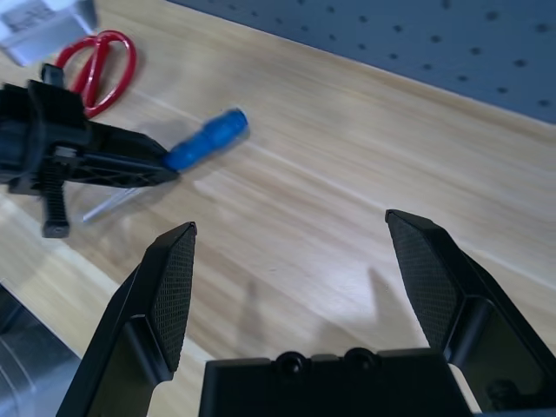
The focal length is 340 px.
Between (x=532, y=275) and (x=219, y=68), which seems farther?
(x=219, y=68)

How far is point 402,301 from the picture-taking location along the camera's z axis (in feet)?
0.644

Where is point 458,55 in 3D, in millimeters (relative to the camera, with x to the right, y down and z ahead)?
(109, -90, 199)

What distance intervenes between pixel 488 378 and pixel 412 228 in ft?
0.149

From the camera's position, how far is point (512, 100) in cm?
20.5

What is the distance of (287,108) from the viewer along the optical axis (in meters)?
0.254

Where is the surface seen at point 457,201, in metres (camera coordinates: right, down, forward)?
(0.111, -0.004, 0.206)

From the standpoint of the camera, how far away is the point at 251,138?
0.253m

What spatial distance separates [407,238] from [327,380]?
0.217 ft

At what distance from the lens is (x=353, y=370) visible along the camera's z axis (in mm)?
63

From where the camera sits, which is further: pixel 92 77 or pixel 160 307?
pixel 92 77

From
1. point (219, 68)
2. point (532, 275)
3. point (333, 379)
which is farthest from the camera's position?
point (219, 68)

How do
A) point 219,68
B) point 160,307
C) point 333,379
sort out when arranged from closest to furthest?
point 333,379 → point 160,307 → point 219,68

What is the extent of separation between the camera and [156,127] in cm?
27.7

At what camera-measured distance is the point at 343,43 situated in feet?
0.795

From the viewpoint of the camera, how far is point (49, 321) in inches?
9.33

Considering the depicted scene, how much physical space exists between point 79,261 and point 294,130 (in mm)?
185

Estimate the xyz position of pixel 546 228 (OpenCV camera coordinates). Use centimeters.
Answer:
(15.0, 1.1, 18.5)

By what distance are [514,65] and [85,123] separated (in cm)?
24.6

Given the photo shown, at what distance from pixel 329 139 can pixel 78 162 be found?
0.162m

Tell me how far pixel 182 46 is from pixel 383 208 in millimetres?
225

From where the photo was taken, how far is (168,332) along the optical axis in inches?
3.61

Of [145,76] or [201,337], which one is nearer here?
[201,337]
